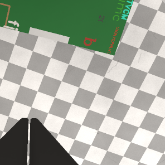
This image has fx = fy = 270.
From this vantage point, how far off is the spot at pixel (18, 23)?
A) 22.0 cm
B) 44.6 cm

A

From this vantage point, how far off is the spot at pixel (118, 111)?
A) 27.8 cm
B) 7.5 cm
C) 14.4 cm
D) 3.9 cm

A

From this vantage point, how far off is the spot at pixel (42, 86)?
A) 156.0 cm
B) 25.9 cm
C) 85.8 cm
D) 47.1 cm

B

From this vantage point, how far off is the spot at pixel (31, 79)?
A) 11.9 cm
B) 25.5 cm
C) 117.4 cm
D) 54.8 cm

B

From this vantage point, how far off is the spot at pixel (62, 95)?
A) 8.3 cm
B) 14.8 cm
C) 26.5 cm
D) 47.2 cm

C

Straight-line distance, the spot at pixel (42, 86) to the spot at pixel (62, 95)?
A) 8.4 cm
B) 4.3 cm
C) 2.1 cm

C

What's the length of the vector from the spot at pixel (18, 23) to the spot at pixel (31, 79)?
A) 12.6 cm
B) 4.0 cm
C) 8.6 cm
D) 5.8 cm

D

